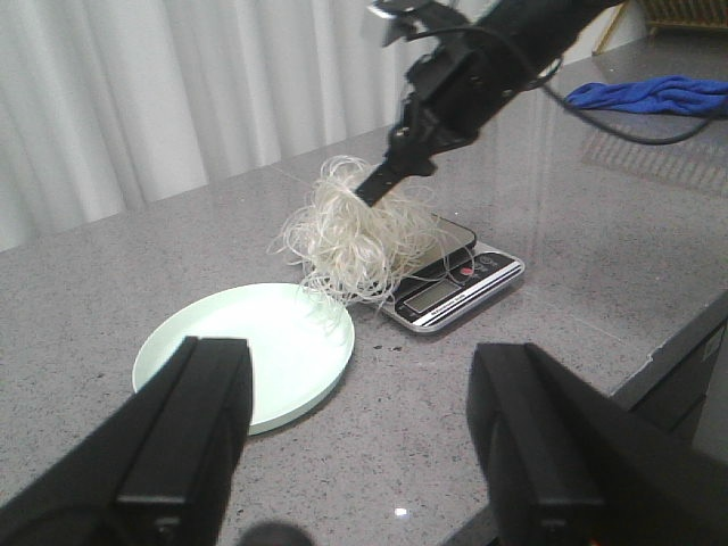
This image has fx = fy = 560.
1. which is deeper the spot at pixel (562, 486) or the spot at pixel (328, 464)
The spot at pixel (328, 464).
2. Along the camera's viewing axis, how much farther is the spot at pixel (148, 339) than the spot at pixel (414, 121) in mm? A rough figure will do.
67 millimetres.
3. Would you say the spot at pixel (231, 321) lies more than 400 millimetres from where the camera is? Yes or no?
Yes.
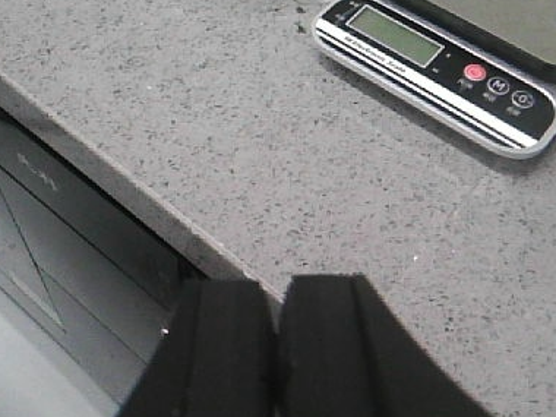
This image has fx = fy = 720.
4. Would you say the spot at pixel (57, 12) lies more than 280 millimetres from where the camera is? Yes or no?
Yes.
